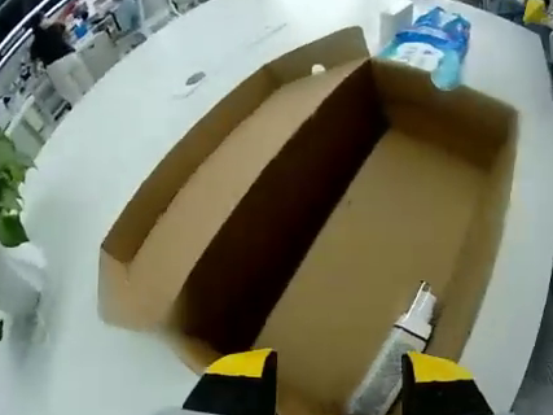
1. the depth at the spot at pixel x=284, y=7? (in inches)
Approx. 23.4 in
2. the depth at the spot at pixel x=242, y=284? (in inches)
Approx. 7.8 in
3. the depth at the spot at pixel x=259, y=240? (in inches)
Approx. 7.9 in
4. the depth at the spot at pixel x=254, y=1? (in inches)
Approx. 27.0 in
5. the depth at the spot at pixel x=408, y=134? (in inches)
Approx. 10.7 in
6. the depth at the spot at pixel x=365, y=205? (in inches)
Approx. 9.7 in
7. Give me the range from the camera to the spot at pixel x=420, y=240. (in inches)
Approx. 8.5 in
